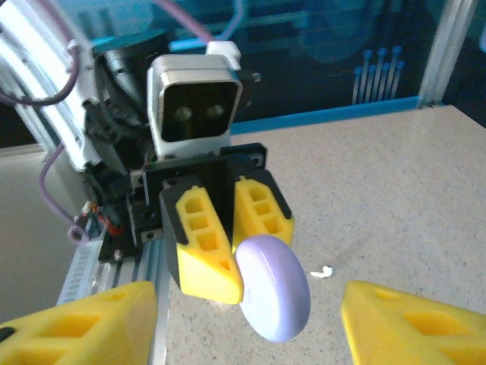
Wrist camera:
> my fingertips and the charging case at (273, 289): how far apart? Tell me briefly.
The straight-line distance between the gripper tips and the charging case at (273, 289) is 0.031 m.
